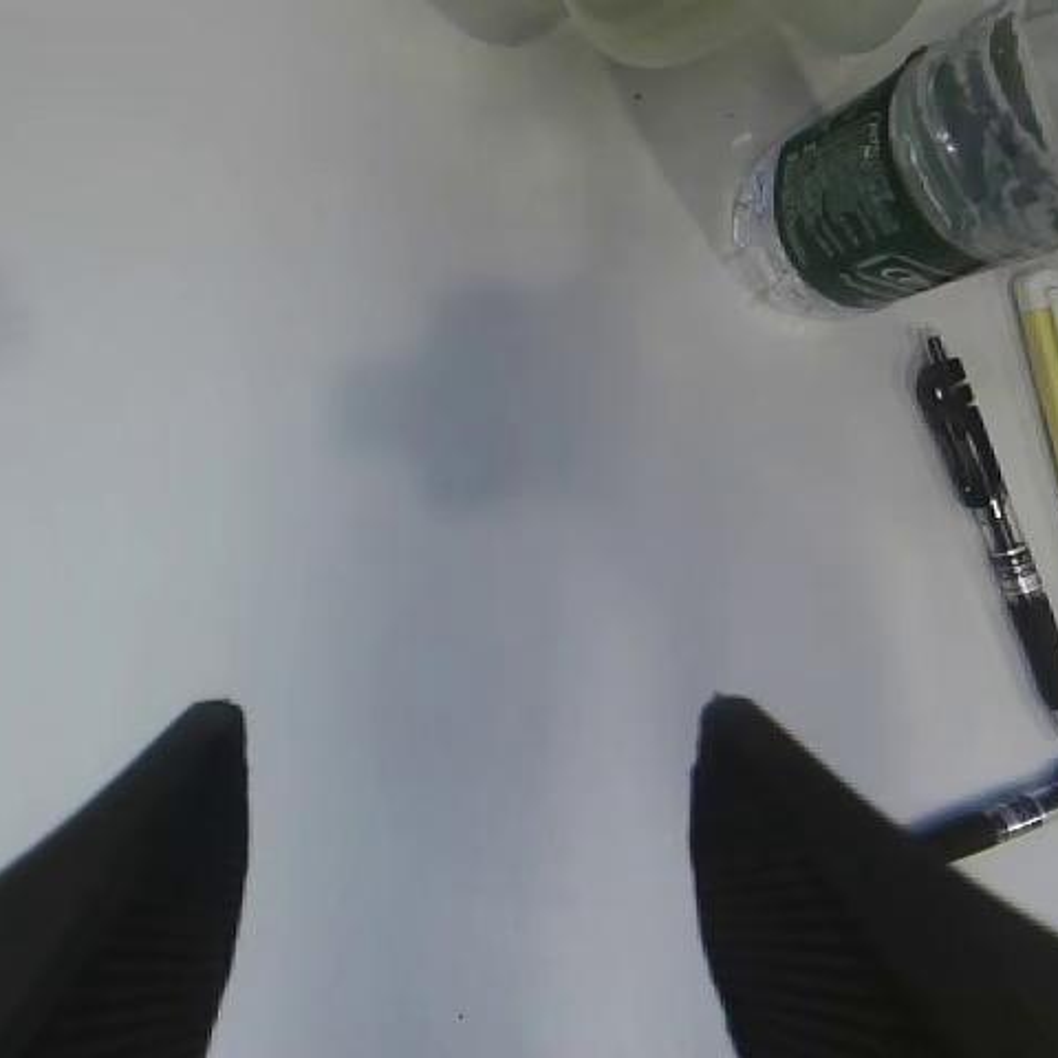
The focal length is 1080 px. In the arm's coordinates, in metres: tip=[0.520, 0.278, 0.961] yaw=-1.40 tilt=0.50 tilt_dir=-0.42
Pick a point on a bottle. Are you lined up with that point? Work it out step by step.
Bottle: pixel (1003, 148)
Spot straight below the gripper: (266, 635)
Error right in the picture ≈ 0.146 m
Error up in the picture ≈ 0.113 m
Picture right, in the arm's axes = (cos(yaw), sin(yaw)) = (cos(-1.40), sin(-1.40)) = (0.170, -0.985)
Picture up, in the arm's axes = (-sin(yaw), cos(yaw)) = (0.985, 0.170)
Move = error right * picture right + error up * picture up = 0.146 * (0.170, -0.985) + 0.113 * (0.985, 0.170) = (0.136, -0.125) m
New position = tip + move = (0.520, 0.278) + (0.136, -0.125) = (0.656, 0.153) m
Distance to move = sqrt(0.136^2 + (-0.125)^2) = 0.185 m
Lined up (within 0.02 m)? 0.185 >= 0.02, so no
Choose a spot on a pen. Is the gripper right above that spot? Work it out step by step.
Pen: pixel (944, 395)
Spot straight below the gripper: (266, 635)
Error right in the picture ≈ 0.217 m
Error up in the picture ≈ 0.074 m
Picture right, in the arm's axes = (cos(yaw), sin(yaw)) = (cos(-1.40), sin(-1.40)) = (0.170, -0.985)
Picture up, in the arm's axes = (-sin(yaw), cos(yaw)) = (0.985, 0.170)
Move = error right * picture right + error up * picture up = 0.217 * (0.170, -0.985) + 0.074 * (0.985, 0.170) = (0.110, -0.201) m
New position = tip + move = (0.520, 0.278) + (0.110, -0.201) = (0.630, 0.077) m
Distance to move = sqrt(0.110^2 + (-0.201)^2) = 0.229 m
Lined up (within 0.02 m)? 0.229 >= 0.02, so no
